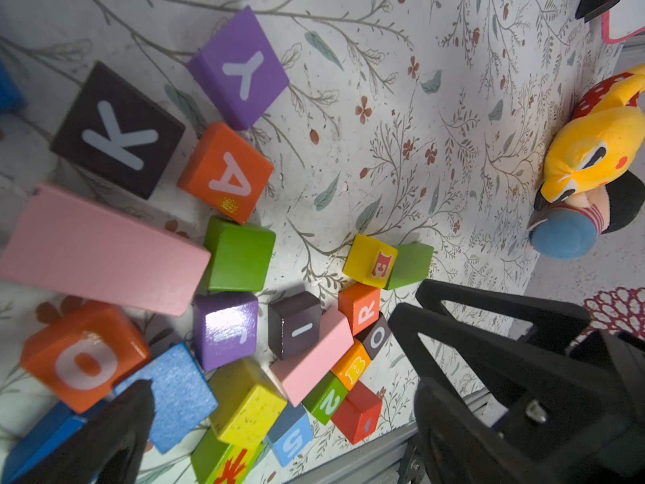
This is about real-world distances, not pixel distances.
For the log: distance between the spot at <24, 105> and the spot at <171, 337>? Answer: 10 cm
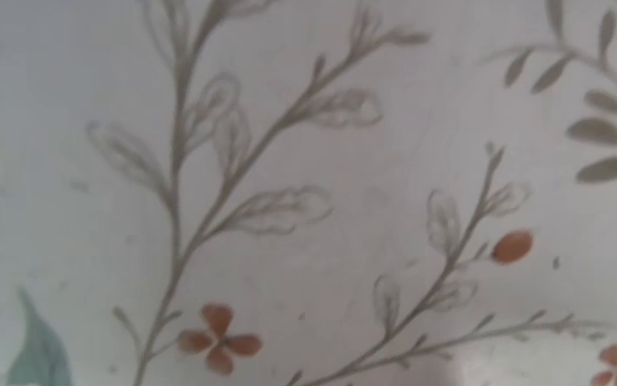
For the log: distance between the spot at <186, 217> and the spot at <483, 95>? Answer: 6 cm
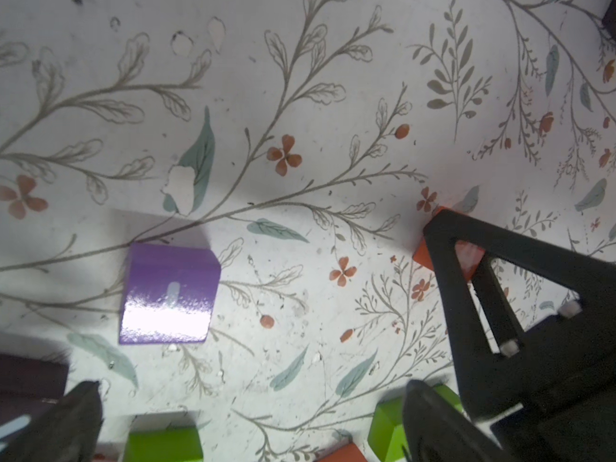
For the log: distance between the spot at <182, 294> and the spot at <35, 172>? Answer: 6 cm
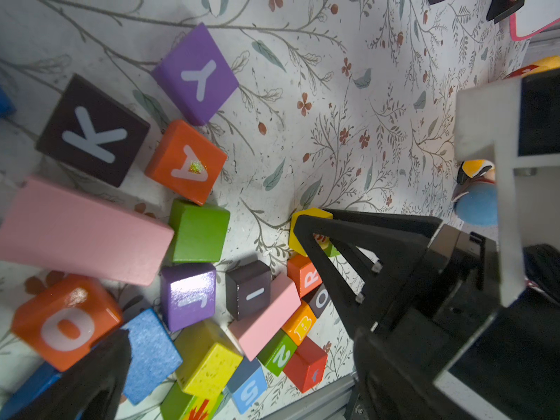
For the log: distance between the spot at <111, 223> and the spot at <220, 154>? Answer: 6 cm
